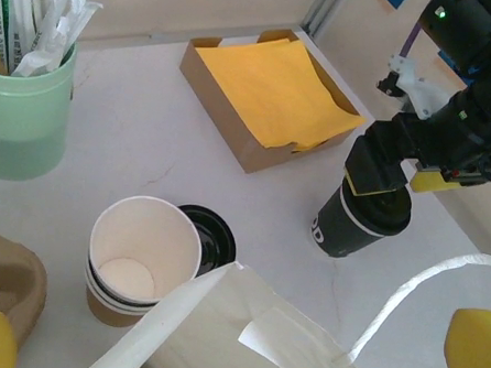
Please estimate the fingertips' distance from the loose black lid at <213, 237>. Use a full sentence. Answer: From the end effector fingertips to the loose black lid at <213, 237> it is 15.2 in.
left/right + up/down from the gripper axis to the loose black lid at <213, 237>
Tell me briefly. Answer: Move 0.5 in to the left and 7.9 in down.
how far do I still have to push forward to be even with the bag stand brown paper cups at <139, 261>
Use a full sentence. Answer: Along where the gripper points, the separation between its tips and the bag stand brown paper cups at <139, 261> is 11.2 in.
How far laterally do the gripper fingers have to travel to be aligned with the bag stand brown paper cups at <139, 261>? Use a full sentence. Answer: Lining my fingers up with the bag stand brown paper cups at <139, 261> takes a sideways move of 3.4 in to the left.
